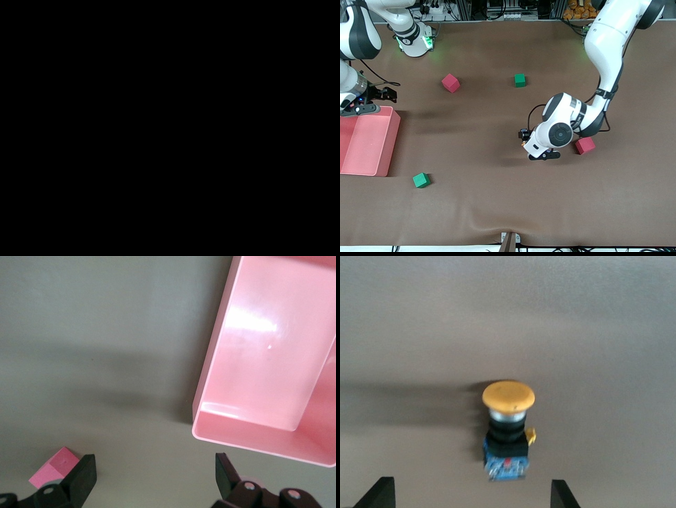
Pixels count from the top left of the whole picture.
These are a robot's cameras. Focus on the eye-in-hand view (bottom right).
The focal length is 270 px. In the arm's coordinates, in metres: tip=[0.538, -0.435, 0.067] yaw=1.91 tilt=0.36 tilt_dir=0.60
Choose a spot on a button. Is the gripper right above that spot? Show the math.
Button: pixel (507, 431)
Spot straight below the gripper: (469, 426)
Gap right in the image ≈ 0.030 m
Gap up in the image ≈ 0.012 m
Image right, in the arm's axes = (cos(yaw), sin(yaw)) = (cos(1.91), sin(1.91)) = (-0.333, 0.943)
Image up, in the arm's axes = (-sin(yaw), cos(yaw)) = (-0.943, -0.333)
Move = gap right × image right + gap up × image up = 0.030 × (-0.333, 0.943) + 0.012 × (-0.943, -0.333) = (-0.021, 0.024) m
Goal = tip + move = (0.538, -0.435) + (-0.021, 0.024) = (0.517, -0.411) m
Length of the move = √((-0.021)² + 0.024²) = 0.032 m
Lined up (within 0.02 m)? 0.032 ≥ 0.02, so no
